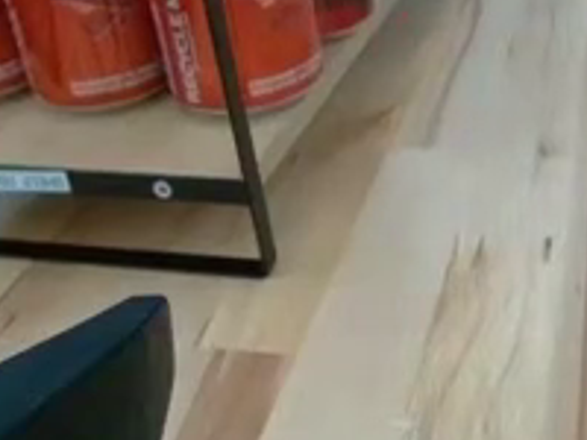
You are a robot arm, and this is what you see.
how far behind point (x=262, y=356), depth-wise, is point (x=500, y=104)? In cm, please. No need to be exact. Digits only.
14
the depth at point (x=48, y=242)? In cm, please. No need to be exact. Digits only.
44
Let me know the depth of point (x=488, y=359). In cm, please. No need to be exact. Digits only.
34
